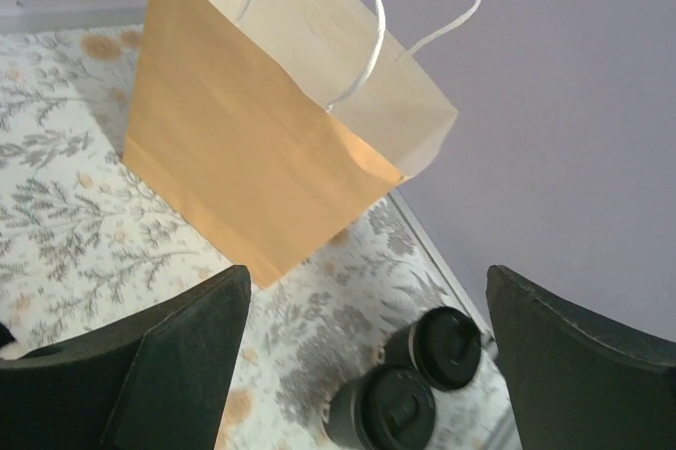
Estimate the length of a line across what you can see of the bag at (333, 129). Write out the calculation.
Actual size ~ 29.9 cm
Endpoints: (128, 129), (449, 129)
Size in pixels = 449 - 128 = 321 px
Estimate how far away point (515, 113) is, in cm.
55.5
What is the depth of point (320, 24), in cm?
37.8
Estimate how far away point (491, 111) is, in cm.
57.3
